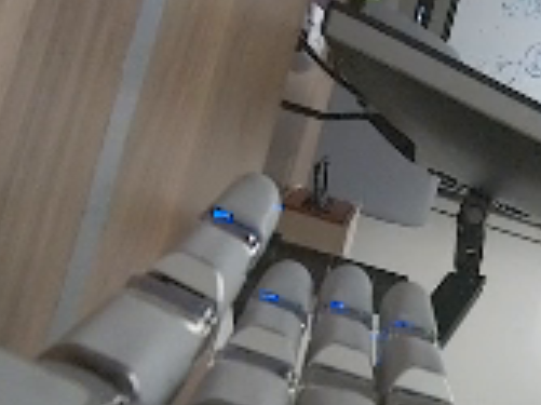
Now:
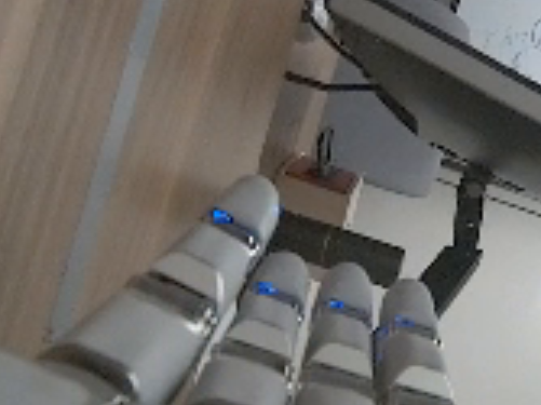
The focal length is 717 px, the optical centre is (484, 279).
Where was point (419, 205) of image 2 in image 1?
[417, 235]
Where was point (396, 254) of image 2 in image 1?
[401, 282]
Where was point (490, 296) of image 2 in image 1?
[491, 326]
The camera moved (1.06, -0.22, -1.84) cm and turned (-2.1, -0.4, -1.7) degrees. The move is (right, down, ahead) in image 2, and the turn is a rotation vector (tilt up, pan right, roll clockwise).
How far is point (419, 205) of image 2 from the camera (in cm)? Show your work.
Same point in image 1: (417, 235)
Lens distortion: small
Corrected for the turn = (417, 235) rotated by (2.1, 0.4, 1.7) degrees = (424, 207)
Shift in x = 424 − 419 = 5 px, too small to triangulate
Depth ≈ 225.8 cm
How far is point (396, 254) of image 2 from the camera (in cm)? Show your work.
Same point in image 1: (401, 282)
Lens distortion: small
Corrected for the turn = (401, 282) rotated by (2.1, 0.4, 1.7) degrees = (406, 253)
Shift in x = 406 − 396 = 10 px
Pixels from centre = 406 − 484 = -78 px
Depth = (focal length × move right − pixels from centre × move ahead) ÷ shift = (717 × 1.06 − (-78) × (-1.84)) ÷ 10 = (760.02 − 143.52) ÷ 10 = 616.5 ÷ 10 = 61.6 cm
